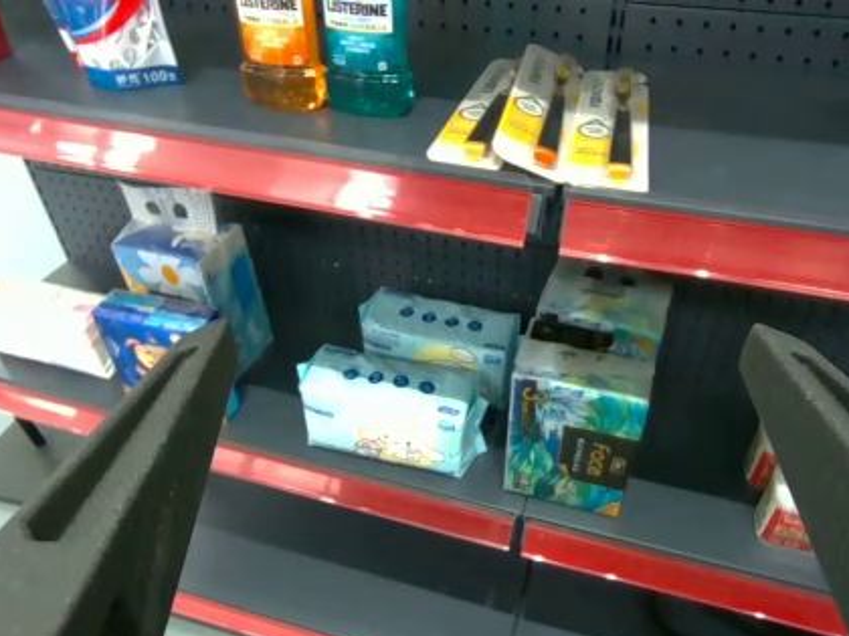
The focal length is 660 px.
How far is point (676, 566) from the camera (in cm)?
70.0
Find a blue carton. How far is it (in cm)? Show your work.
Location: (191, 265)
Edges: (134, 220), (267, 319)
Span in the image = √((267 − 134)² + (319 − 220)²) = 166 px
Actual span ≈ 20.3 cm
Distance from the camera = focal length × actual span / span in the image = 660 × 20.3 / 166 = 80.7 cm
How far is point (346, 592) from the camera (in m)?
1.05
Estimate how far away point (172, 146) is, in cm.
53.4
